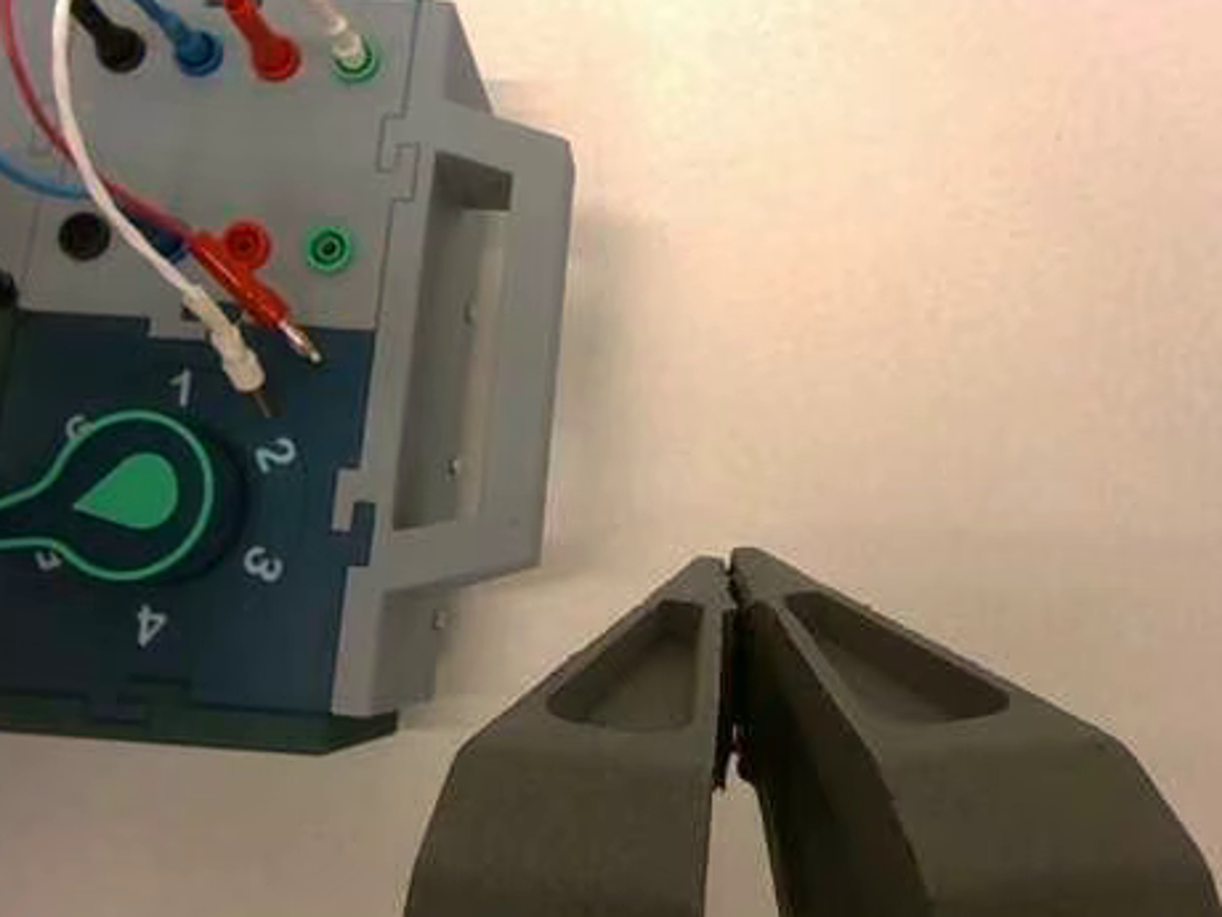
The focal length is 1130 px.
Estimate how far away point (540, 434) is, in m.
0.304
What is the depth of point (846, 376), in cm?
38.4
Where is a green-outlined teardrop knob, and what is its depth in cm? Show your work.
Pixel: (126, 509)
Opposite edges: (3, 495), (237, 495)
Apparent span = 237 - 3 = 234 px
Physical span ≈ 5.5 cm
Depth = focal length × physical span / apparent span = 1130 × 5.5 / 234 = 26.6 cm
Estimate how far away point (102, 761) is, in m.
0.365
